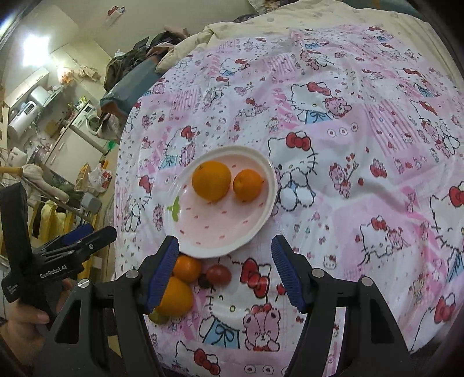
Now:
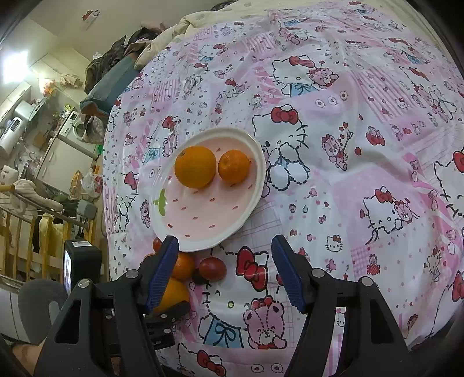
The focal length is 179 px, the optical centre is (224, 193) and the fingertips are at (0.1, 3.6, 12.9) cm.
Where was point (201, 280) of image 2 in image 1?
[206, 285]
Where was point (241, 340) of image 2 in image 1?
[239, 342]
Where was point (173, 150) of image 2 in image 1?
[190, 161]
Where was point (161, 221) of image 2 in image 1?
[174, 226]
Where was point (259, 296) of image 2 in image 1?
[260, 302]
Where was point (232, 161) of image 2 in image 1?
[247, 180]
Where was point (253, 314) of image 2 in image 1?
[252, 318]
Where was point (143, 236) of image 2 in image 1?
[153, 239]
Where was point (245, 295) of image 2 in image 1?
[246, 300]
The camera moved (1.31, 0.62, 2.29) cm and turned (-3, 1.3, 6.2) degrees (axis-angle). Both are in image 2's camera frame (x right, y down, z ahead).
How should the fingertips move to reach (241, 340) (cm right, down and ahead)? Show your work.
In image 1: (239, 342)
Lens distortion: too large to triangulate
Depth ≈ 14.3 cm
Right of the camera ≈ 1.8 cm
Down from the camera ≈ 15.9 cm
Offset = (right, down, depth) - fingertips = (1.8, 15.9, 14.3) - (0.1, 3.6, 12.9) = (1.7, 12.3, 1.4) cm
If I closed now, would that point be between the fingertips? no
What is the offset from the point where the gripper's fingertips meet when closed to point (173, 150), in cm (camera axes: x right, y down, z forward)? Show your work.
In image 1: (190, 161)
Lens distortion: small
Without the rotation = (190, 161) rotated by (3, -1.3, -6.2) degrees = (182, 155)
Parallax in x = 182 - 173 = 9 px, too small to triangulate
Depth ≈ 33.9 cm
Right of the camera ≈ -10.2 cm
Down from the camera ≈ -8.4 cm
Offset = (right, down, depth) - fingertips = (-10.2, -8.4, 33.9) - (0.1, 3.6, 12.9) = (-10.3, -12.0, 21.0) cm
If I closed now, would that point be between the fingertips? no
